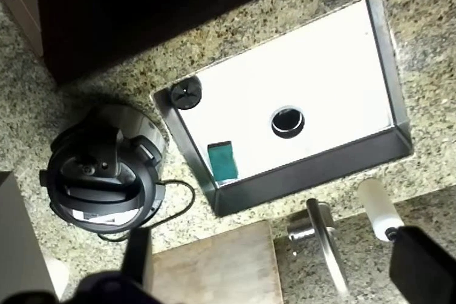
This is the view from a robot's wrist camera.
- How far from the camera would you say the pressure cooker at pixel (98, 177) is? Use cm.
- The pressure cooker at pixel (98, 177) sits about 86.0 centimetres away.
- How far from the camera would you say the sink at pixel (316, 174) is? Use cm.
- The sink at pixel (316, 174) sits about 119.2 centimetres away.
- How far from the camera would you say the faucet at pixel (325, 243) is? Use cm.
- The faucet at pixel (325, 243) sits about 83.4 centimetres away.
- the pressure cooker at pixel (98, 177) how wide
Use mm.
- 281 millimetres or so.
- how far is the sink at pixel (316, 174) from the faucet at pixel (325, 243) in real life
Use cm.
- 39.9 centimetres or so.
